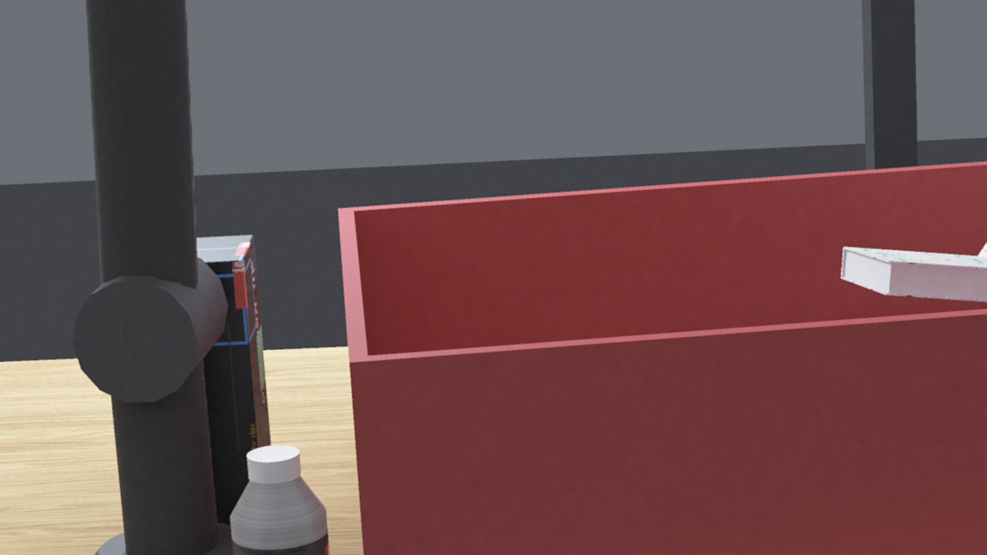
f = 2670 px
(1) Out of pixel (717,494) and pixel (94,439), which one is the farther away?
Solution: Pixel (94,439)
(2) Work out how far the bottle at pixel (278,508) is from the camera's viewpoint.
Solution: 4.9 ft
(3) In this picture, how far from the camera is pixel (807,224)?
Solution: 6.3 ft
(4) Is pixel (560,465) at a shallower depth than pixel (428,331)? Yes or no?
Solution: Yes
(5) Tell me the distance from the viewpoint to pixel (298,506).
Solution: 5.0 ft
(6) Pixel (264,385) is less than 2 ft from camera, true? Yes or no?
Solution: No
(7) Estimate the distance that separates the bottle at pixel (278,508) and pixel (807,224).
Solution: 1.8 ft
